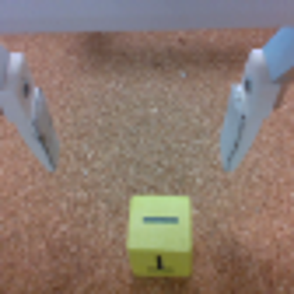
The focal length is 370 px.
depth of the yellow block at pixel (159, 243):
20 centimetres
the yellow block at pixel (159, 243) est. width:
3 centimetres
